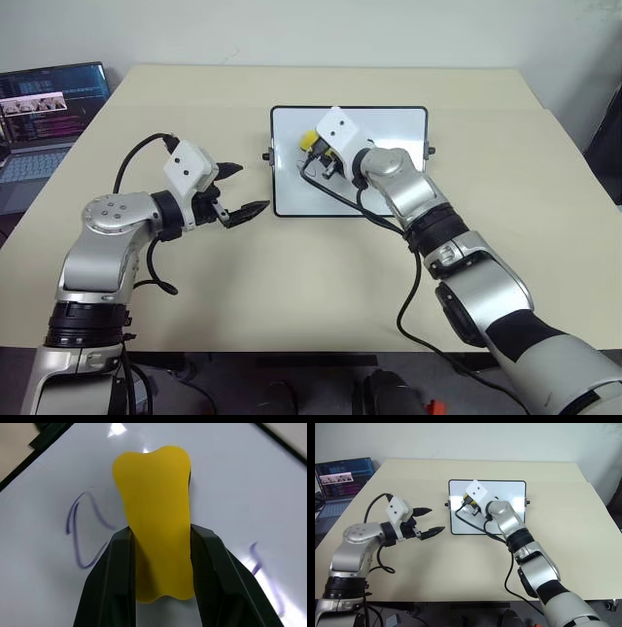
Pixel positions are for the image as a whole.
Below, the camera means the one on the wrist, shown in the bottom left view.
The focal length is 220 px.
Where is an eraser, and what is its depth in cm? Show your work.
Pixel: (156, 508)
Edge pixels: (150, 452), (160, 597)
Apparent span = √((160 - 150)² + (597 - 452)²) = 145 px
Actual span ≈ 6.3 cm
Distance = focal length × actual span / apparent span = 220 × 6.3 / 145 = 9.6 cm
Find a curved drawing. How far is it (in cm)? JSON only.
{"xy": [75, 538], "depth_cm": 12.6}
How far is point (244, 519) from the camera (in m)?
0.112
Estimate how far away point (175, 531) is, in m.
0.091
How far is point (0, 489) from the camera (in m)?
0.138
